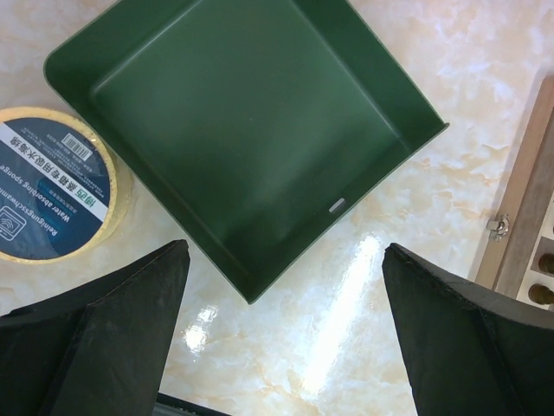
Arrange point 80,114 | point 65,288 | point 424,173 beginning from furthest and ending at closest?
point 424,173 → point 65,288 → point 80,114

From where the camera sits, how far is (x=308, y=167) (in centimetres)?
28.3

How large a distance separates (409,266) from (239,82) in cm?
21.3

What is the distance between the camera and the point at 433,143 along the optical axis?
11.76 inches

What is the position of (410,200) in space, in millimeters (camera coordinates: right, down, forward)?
(114, -7, 299)

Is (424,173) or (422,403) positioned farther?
(424,173)

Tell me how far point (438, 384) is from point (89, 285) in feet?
0.336

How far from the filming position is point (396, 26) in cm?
28.9

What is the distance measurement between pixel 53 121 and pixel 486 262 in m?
0.362

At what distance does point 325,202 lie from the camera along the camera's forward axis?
286 mm

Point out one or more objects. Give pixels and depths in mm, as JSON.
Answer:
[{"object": "round sponge pack", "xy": [56, 195], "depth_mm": 224}, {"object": "green tray", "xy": [251, 130], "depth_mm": 276}]

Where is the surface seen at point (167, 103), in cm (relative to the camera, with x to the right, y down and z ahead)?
(-9.0, -8.3, 26.7)

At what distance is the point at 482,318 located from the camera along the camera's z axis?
7.3cm

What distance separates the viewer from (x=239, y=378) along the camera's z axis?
11.34 inches

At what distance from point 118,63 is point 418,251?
0.294m

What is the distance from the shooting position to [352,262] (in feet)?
0.968

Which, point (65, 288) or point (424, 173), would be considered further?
point (424, 173)

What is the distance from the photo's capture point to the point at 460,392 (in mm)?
83
